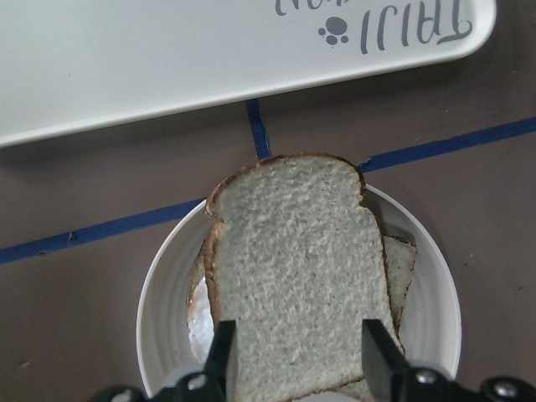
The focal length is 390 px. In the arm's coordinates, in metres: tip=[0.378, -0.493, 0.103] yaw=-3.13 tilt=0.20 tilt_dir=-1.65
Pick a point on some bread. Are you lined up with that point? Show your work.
Bread: pixel (283, 275)
Where the gripper would land: (289, 313)
Gap right in the image ≈ -0.004 m
Gap up in the image ≈ 0.020 m
Image right, in the arm's axes = (cos(yaw), sin(yaw)) = (cos(-3.13), sin(-3.13)) = (-1.000, -0.012)
Image up, in the arm's axes = (-sin(yaw), cos(yaw)) = (0.012, -1.000)
Move = gap right × image right + gap up × image up = -0.004 × (-1.000, -0.012) + 0.020 × (0.012, -1.000) = (0.004, -0.020) m
New position = tip + move = (0.378, -0.493) + (0.004, -0.020) = (0.382, -0.513) m
Length of the move = √(0.004² + (-0.020)²) = 0.02040 m
Lined up (within 0.02 m)? 0.02040 ≥ 0.02, so no
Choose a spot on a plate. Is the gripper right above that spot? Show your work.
Plate: pixel (430, 330)
Where the gripper would land: (289, 313)
Gap right in the image ≈ 0.093 m
Gap up in the image ≈ -0.021 m
Image right, in the arm's axes = (cos(yaw), sin(yaw)) = (cos(-3.13), sin(-3.13)) = (-1.000, -0.012)
Image up, in the arm's axes = (-sin(yaw), cos(yaw)) = (0.012, -1.000)
Move = gap right × image right + gap up × image up = 0.093 × (-1.000, -0.012) + (-0.021) × (0.012, -1.000) = (-0.093, 0.020) m
New position = tip + move = (0.378, -0.493) + (-0.093, 0.020) = (0.285, -0.473) m
Length of the move = √((-0.093)² + 0.020²) = 0.095 m
Lined up (within 0.02 m)? 0.095 ≥ 0.02, so no
